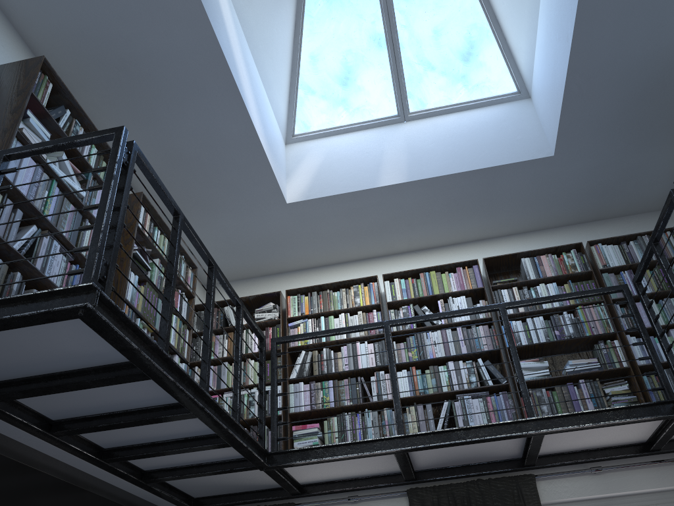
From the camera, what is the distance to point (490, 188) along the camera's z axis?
4987 millimetres

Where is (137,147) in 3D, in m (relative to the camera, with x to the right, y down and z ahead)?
(-0.92, -0.38, 2.69)

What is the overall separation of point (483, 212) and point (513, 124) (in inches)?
31.9

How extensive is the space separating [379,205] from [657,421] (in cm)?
259

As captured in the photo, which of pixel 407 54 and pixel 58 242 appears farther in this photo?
pixel 407 54

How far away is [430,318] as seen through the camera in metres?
4.21

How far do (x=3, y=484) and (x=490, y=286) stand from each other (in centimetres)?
371

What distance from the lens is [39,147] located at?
103 inches

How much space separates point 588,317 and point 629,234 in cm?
89

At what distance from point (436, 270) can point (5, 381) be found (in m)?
3.55

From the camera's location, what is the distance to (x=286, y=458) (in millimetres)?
3831

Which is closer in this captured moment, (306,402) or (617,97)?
(617,97)

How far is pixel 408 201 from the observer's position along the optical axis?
16.6ft

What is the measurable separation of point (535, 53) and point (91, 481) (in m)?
4.48

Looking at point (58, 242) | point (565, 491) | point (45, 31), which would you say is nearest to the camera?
point (58, 242)

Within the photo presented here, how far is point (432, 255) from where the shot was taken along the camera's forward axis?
5608 mm

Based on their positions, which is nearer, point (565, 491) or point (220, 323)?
point (565, 491)

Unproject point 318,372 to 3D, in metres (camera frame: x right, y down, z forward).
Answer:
(-0.15, 1.19, 4.84)

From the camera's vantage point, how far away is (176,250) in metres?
2.94

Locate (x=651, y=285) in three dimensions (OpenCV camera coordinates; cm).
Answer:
(256, 45, 473)

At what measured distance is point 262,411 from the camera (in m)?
3.97

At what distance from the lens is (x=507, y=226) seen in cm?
544

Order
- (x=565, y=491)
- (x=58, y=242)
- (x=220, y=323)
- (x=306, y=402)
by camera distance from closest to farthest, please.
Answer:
(x=58, y=242), (x=565, y=491), (x=306, y=402), (x=220, y=323)
